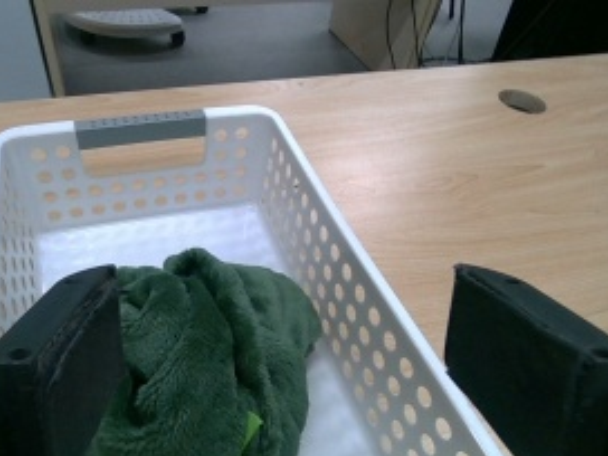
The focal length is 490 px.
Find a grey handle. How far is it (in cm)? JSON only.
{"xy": [171, 126], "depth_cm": 30.1}
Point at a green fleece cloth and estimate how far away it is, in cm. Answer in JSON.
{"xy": [193, 450], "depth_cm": 15.2}
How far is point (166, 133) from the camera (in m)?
0.30
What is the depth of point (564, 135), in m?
0.47
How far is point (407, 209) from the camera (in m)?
0.37
